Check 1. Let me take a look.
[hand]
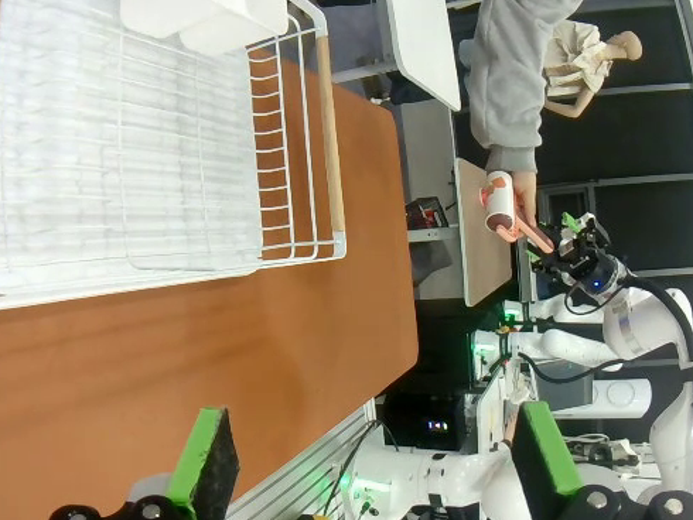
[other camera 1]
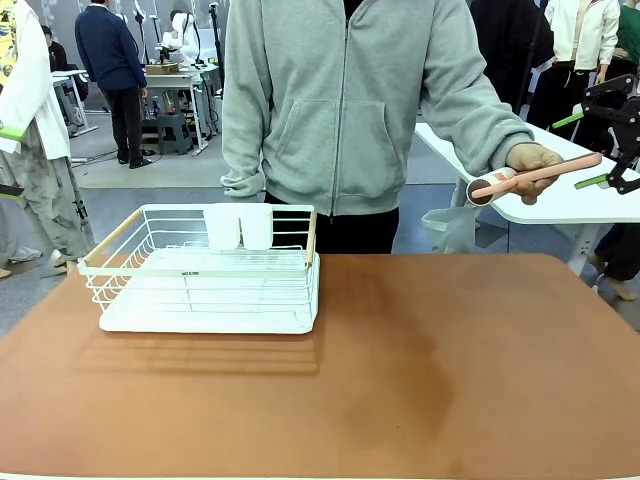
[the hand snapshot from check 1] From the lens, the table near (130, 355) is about 0.449m away.
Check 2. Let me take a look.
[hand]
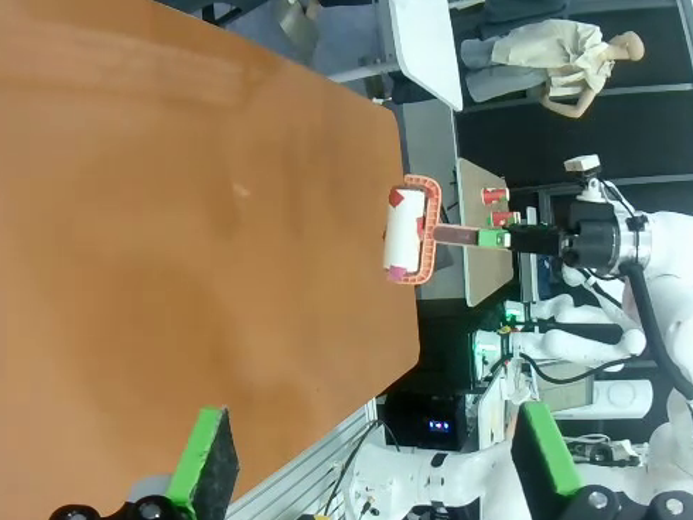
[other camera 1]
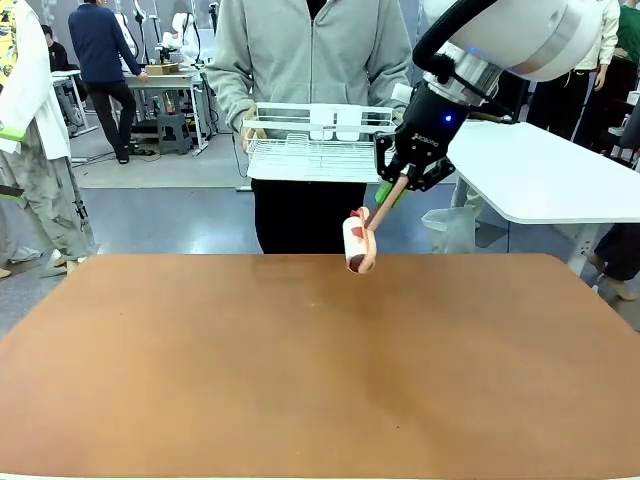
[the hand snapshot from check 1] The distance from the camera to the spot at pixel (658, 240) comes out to 3.326m.
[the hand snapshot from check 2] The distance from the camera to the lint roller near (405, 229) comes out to 0.619m.
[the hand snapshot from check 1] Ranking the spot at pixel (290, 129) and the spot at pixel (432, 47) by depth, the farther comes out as the spot at pixel (432, 47).
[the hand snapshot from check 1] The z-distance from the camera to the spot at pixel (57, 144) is 0.390m.
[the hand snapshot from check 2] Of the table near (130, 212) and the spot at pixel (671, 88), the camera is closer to the table near (130, 212).
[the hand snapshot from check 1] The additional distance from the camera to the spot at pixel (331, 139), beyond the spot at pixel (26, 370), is 0.237m.
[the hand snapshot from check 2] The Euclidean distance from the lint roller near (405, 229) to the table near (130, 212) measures 0.319m.
